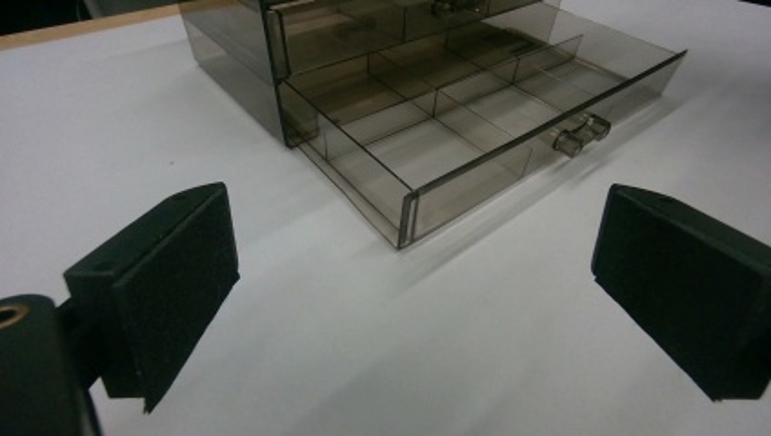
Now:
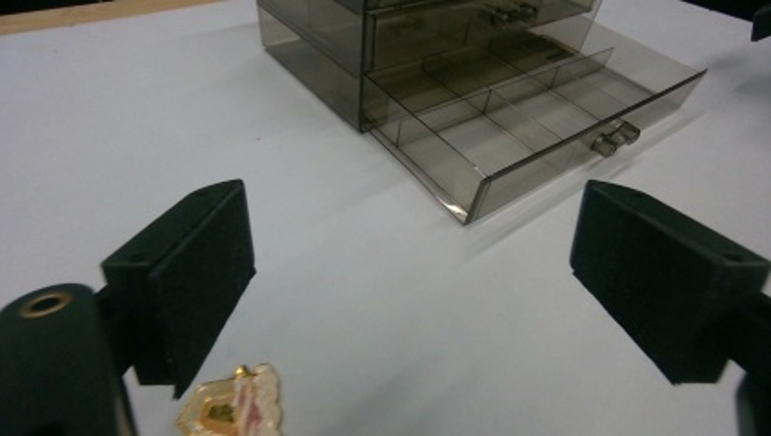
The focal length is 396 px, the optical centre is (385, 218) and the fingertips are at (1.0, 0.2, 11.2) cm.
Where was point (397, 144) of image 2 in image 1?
[327, 159]
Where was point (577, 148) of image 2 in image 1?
[535, 149]
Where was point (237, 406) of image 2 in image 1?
out of view
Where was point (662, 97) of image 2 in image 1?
[634, 84]
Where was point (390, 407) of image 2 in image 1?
out of view
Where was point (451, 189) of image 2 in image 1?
[383, 208]
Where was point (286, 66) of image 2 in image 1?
[218, 81]
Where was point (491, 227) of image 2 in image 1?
[433, 250]
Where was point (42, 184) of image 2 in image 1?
out of view
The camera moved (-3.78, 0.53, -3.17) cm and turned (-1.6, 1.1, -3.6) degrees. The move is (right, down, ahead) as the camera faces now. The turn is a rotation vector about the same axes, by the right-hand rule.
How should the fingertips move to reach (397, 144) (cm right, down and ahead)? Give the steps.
Match in image 1: (327, 159)
Lens distortion: small
Corrected for the turn = (327, 159) rotated by (1.6, -1.1, 3.6) degrees = (323, 144)
Shift in x = 323 - 397 = -74 px
Pixels from centre = 323 - 385 = -62 px
Depth = (focal length * move right - pixels from centre * move ahead) / shift = (396 * (-3.78) - (-62) * (-3.17)) / (-74) = (-1496.88 - 196.54) / (-74) = -1693.42 / (-74) = 22.9 cm
Right of the camera = (x - centre x) * depth / focal length = (397 - 385) * 22.9 / 396 = 0.7 cm
Down from the camera = (y - centre y) * depth / focal length = (144 - 218) * 22.9 / 396 = -4.3 cm
Offset = (right, down, depth) - fingertips = (0.7, -4.3, 22.9) - (1.0, 0.2, 11.2) = (-0.3, -4.5, 11.7) cm
Between the fingers? no
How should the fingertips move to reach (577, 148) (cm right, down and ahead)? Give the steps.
Match in image 1: (535, 149)
Lens distortion: small
Corrected for the turn = (535, 149) rotated by (1.6, -1.1, 3.6) degrees = (531, 147)
Shift in x = 531 - 577 = -46 px
Pixels from centre = 531 - 385 = 146 px
Depth = (focal length * move right - pixels from centre * move ahead) / shift = (396 * (-3.78) - 146 * (-3.17)) / (-46) = (-1496.88 - (-462.82)) / (-46) = -1034.06 / (-46) = 22.5 cm
Right of the camera = (x - centre x) * depth / focal length = (577 - 385) * 22.5 / 396 = 10.9 cm
Down from the camera = (y - centre y) * depth / focal length = (148 - 218) * 22.5 / 396 = -4.0 cm
Offset = (right, down, depth) - fingertips = (10.9, -4.0, 22.5) - (1.0, 0.2, 11.2) = (9.9, -4.2, 11.3) cm
Between the fingers? no
